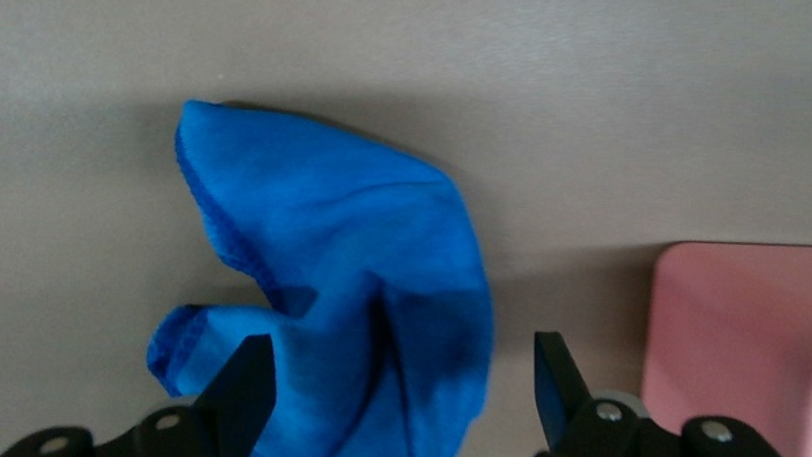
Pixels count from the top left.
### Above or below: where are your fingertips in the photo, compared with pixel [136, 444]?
above

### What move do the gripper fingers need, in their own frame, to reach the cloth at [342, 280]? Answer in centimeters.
2.1 left, then 1.8 up, then 1.2 forward

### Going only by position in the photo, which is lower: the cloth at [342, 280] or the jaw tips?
the jaw tips

